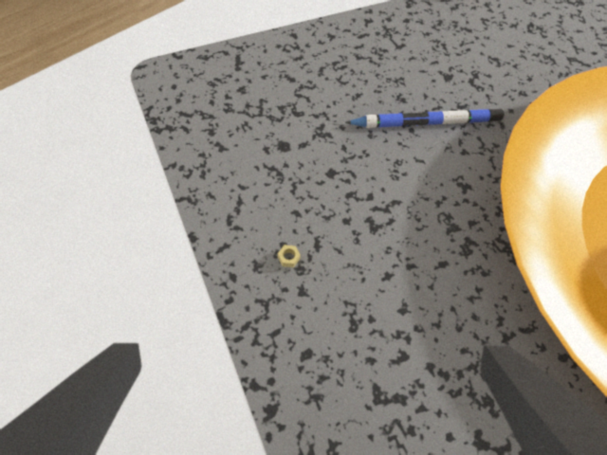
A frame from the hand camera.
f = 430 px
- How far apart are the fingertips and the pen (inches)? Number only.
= 7.5
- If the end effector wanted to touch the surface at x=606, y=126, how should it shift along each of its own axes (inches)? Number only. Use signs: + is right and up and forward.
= [7.1, 1.9, 6.6]
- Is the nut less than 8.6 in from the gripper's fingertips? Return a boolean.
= true
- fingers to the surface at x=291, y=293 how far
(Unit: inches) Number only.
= 3.6
